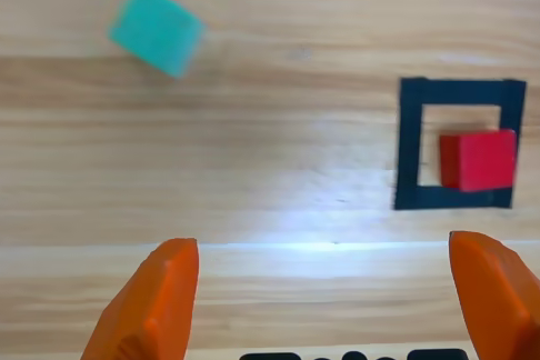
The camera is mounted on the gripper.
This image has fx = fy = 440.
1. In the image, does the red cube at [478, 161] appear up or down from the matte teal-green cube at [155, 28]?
Down.
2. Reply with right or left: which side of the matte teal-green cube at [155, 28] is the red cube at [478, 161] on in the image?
Right.
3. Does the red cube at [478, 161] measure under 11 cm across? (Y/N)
Y.
